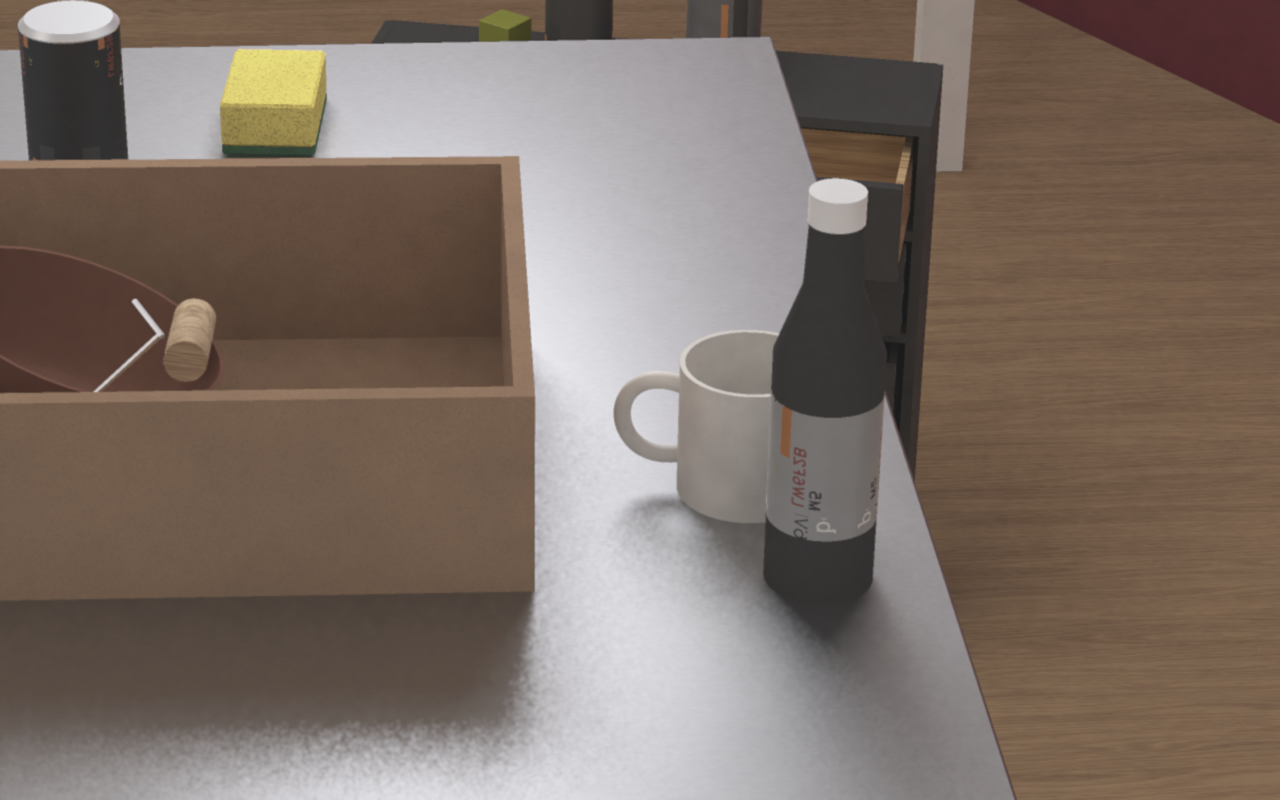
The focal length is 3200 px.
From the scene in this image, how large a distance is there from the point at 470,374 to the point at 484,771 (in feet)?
1.33

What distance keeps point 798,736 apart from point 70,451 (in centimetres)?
40.6

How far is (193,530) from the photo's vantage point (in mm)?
1696

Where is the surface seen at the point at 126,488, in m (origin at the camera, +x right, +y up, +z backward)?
(-0.269, -0.046, -1.681)

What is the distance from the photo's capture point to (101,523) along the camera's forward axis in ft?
5.55

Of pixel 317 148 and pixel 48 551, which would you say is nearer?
pixel 48 551

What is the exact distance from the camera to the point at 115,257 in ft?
6.35

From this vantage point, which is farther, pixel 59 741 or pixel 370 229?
pixel 370 229

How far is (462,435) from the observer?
66.06 inches

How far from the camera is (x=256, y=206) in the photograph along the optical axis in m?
1.93

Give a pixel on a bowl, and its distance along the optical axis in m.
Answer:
(82, 328), 1.857 m

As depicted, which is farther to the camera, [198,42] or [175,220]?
[198,42]

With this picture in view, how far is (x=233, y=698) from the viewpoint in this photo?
5.358 ft

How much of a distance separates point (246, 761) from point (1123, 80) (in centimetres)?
333.9

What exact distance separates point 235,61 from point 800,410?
73.8cm

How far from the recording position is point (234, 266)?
1.94 m

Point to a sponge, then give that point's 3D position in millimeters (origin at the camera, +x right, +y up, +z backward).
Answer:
(273, 102), at (-251, 204, -2198)

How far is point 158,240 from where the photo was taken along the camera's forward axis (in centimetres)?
193.2

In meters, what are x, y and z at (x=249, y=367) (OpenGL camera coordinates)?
(-0.236, 0.020, -1.937)
